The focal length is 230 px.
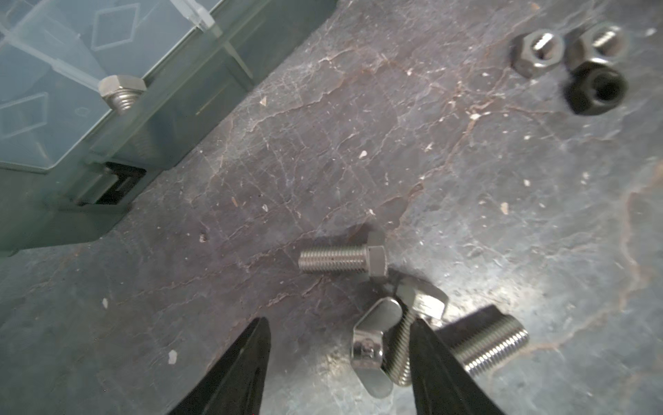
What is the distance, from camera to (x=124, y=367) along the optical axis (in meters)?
0.151

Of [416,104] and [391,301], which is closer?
[391,301]

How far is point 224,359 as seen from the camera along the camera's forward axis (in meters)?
0.073

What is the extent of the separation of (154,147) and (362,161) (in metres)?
0.121

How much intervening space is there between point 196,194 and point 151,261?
5.2 cm

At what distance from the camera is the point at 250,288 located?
0.147 meters

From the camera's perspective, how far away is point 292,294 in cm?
14.4

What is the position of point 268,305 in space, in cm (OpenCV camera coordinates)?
(-4.2, 6.1, 14.5)

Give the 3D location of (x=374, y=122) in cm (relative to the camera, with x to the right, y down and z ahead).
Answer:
(2.5, -4.7, 14.9)

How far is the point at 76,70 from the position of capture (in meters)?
0.132

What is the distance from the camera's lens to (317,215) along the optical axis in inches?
5.79

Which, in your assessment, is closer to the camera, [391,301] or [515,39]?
[391,301]

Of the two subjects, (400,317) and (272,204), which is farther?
(272,204)

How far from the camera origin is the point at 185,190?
0.517 feet

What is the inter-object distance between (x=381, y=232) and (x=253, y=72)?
12.1cm

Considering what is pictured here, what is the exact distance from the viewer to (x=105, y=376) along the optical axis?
152 mm

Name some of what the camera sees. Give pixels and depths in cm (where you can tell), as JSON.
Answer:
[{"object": "silver screw", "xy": [399, 350]}, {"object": "wing nut", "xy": [373, 344], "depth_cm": 12.3}]
